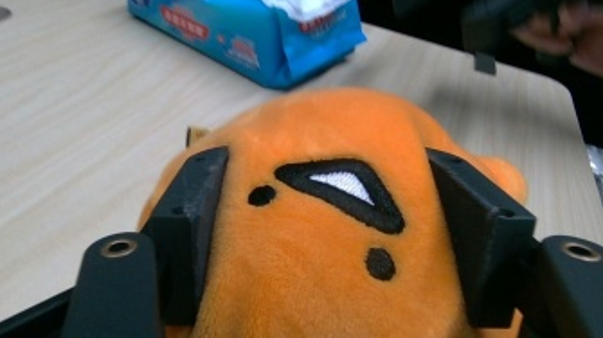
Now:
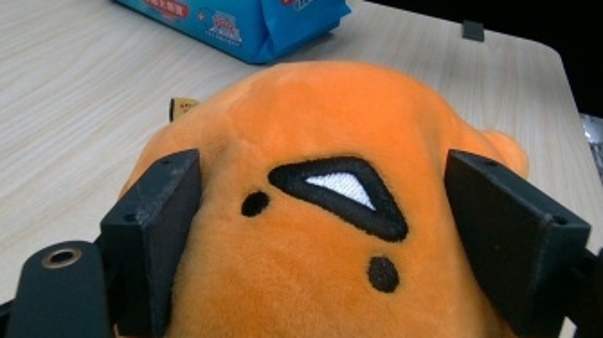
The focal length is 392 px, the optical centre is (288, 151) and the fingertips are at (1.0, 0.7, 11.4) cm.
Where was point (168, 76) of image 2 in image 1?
[186, 95]
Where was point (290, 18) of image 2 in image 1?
[307, 46]
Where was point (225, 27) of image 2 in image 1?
[244, 51]
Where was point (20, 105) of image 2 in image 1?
[43, 118]
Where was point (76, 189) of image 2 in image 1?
[93, 207]
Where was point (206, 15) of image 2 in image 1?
[225, 38]
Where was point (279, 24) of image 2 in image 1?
[297, 51]
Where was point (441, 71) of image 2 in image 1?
[453, 103]
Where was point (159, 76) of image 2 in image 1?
[177, 95]
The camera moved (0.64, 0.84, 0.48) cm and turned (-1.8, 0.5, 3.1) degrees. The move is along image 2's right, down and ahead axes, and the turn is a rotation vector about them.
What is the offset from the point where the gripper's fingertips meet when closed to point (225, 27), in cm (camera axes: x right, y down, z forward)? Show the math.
In image 1: (244, 51)
Lens distortion: small
Without the rotation = (244, 51) rotated by (1.8, -0.5, -3.1) degrees = (234, 40)
Disparity in y = 40 - 27 = 13 px
Pixels from centre = 40 - 151 = -111 px
Depth = (focal length × move down - pixels from centre × move ahead) / disparity = (392 × 0.84 - (-111) × 0.48) / 13 = (329.28 - (-53.28)) / 13 = 382.56 / 13 = 29.4 cm
Right of the camera = (x - centre x) × depth / focal length = (225 - 288) × 29.4 / 392 = -4.7 cm
Down from the camera = (y - centre y) × depth / focal length = (27 - 151) × 29.4 / 392 = -9.3 cm
Offset = (right, down, depth) - fingertips = (-4.7, -9.3, 29.4) - (1.0, 0.7, 11.4) = (-5.7, -10.0, 18.0) cm
If I closed now, would that point be between the fingertips? no
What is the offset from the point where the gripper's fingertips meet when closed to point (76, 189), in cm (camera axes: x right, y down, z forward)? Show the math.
In image 1: (93, 207)
Lens distortion: small
Without the rotation = (93, 207) rotated by (1.8, -0.5, -3.1) degrees = (93, 205)
Disparity in x = 93 - 76 = 17 px
Pixels from centre = 93 - 288 = -195 px
Depth = (focal length × move right - pixels from centre × move ahead) / disparity = (392 × 0.64 - (-195) × 0.48) / 17 = (250.88 - (-93.6)) / 17 = 344.48 / 17 = 20.3 cm
Right of the camera = (x - centre x) × depth / focal length = (76 - 288) × 20.3 / 392 = -11.0 cm
Down from the camera = (y - centre y) × depth / focal length = (189 - 151) × 20.3 / 392 = 2.0 cm
Offset = (right, down, depth) - fingertips = (-11.0, 2.0, 20.3) - (1.0, 0.7, 11.4) = (-12.0, 1.3, 8.9) cm
If I closed now, would that point be between the fingertips? no
